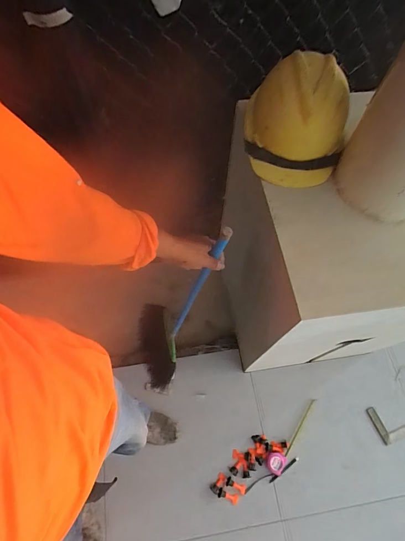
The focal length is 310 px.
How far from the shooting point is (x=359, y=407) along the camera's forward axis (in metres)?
1.294

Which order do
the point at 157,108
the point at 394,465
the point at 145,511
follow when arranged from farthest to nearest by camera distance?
1. the point at 394,465
2. the point at 145,511
3. the point at 157,108

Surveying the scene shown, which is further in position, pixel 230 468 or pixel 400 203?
pixel 230 468

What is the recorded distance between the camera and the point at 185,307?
104.7 cm

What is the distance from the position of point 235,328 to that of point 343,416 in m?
0.555

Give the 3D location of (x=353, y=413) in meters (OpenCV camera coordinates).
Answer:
(0.615, 0.582, 1.285)

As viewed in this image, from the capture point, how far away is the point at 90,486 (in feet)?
1.323

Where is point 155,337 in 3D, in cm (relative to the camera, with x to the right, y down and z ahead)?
(-19.8, 28.3, 133.7)

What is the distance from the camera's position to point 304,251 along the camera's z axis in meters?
0.622

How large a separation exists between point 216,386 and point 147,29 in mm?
1184

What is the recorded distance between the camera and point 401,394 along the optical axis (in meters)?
1.322

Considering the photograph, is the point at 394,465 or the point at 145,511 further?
the point at 394,465

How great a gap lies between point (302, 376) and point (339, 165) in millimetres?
940

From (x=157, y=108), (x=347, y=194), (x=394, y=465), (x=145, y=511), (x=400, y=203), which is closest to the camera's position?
(x=400, y=203)

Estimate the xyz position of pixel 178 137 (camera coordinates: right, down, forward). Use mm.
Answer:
(-80, -442, 1045)

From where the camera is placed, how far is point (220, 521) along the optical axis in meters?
1.099

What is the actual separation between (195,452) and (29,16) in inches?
53.18

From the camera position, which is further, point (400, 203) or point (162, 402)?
point (162, 402)

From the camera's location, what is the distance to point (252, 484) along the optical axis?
3.796 feet

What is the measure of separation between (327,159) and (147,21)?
1.640 feet

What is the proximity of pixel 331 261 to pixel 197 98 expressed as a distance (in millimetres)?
635

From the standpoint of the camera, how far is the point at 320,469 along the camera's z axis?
120.7 cm

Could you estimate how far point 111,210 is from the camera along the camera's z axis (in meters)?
0.417
